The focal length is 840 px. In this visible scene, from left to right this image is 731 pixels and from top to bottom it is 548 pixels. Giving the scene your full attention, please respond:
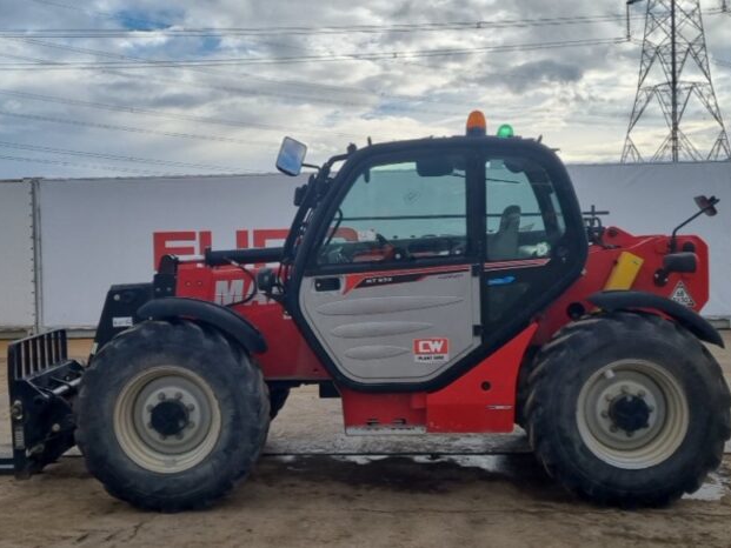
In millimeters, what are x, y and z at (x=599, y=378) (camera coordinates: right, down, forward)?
(1355, 603, 4946)

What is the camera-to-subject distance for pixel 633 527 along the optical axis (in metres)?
4.67

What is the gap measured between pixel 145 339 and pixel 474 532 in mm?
2175

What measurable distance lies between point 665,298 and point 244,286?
2.64 metres

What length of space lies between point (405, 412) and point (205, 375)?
4.12ft

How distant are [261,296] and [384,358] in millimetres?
945

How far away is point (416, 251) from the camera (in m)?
5.12

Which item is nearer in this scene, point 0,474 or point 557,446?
point 557,446

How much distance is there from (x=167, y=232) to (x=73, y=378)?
7.60 m

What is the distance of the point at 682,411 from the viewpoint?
4933 millimetres

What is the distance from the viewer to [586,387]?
16.1 ft

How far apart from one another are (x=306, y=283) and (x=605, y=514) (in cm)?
218

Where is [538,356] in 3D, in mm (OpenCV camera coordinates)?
(1022, 490, 5035)

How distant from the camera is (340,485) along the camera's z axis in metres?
5.60

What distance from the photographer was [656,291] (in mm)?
5347

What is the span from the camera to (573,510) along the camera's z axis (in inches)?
196

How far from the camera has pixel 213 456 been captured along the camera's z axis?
490 cm

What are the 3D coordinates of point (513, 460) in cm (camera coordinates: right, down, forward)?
(108, 136, 618)

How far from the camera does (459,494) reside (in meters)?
5.38

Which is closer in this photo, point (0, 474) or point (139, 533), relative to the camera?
point (139, 533)
